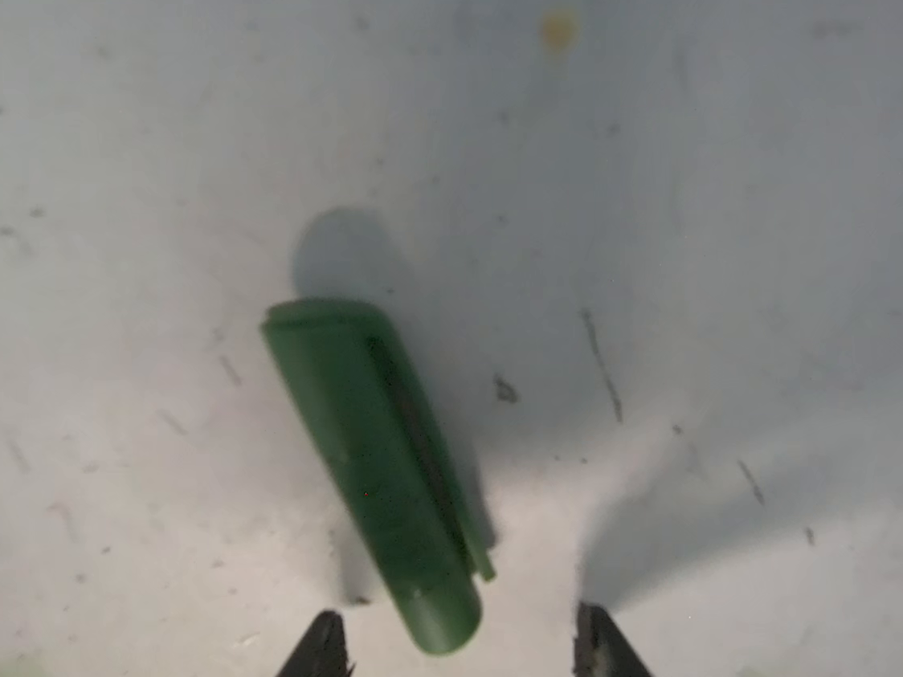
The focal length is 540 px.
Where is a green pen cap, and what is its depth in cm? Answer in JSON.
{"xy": [336, 344], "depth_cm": 7.4}
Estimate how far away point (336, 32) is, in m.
0.066
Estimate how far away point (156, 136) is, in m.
0.072
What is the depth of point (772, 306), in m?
0.076
